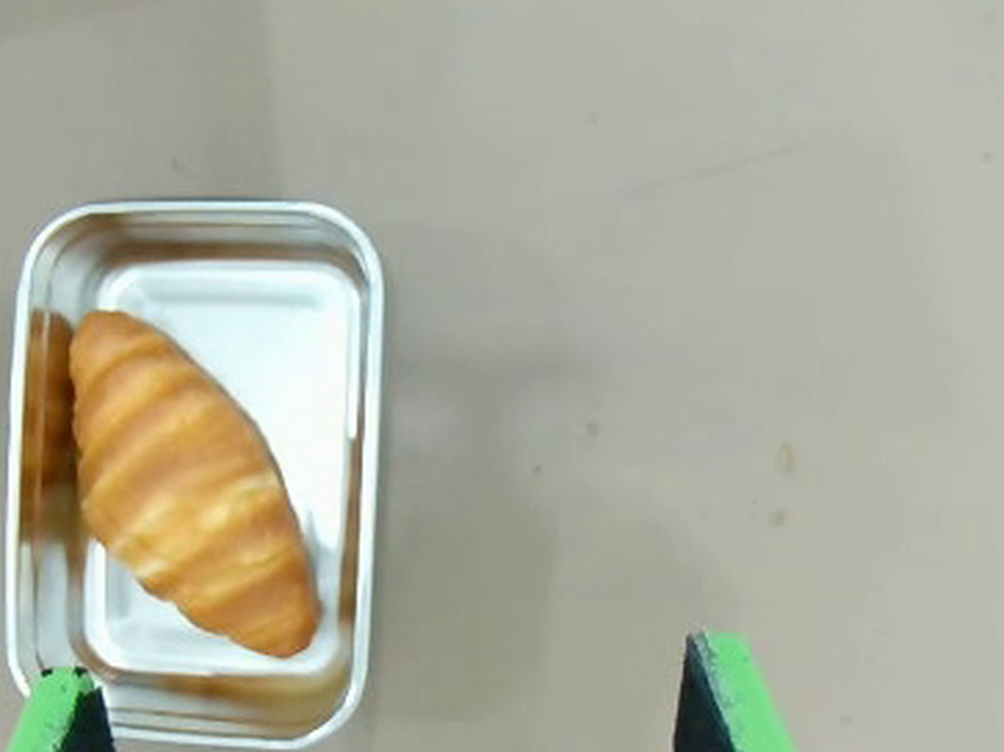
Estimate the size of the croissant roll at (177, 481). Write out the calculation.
Real size ≈ 12.9 cm
Edge pixels: (73, 377), (317, 621)
Size in pixels = √((317 − 73)² + (621 − 377)²) = 345 px
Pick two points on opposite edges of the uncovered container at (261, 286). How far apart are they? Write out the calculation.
Real size ≈ 19.9 cm
Edge pixels: (185, 738), (200, 202)
Size in pixels = √((200 − 185)² + (738 − 202)²) = 536 px
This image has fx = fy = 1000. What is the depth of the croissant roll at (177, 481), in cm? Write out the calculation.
Distance from the camera = focal length × real size / size in pixels = 1000 × 12.9 / 345 = 37.4 cm
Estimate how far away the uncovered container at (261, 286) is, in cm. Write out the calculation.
Distance from the camera = focal length × real size / size in pixels = 1000 × 19.9 / 536 = 37.1 cm
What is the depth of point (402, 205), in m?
0.384
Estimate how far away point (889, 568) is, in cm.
37.6
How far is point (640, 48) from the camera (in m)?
0.379
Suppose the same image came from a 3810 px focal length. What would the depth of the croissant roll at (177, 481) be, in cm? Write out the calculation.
Distance from the camera = focal length × real size / size in pixels = 3810 × 12.9 / 345 = 142.5 cm
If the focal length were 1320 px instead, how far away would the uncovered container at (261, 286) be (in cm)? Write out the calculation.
Distance from the camera = focal length × real size / size in pixels = 1320 × 19.9 / 536 = 49.0 cm
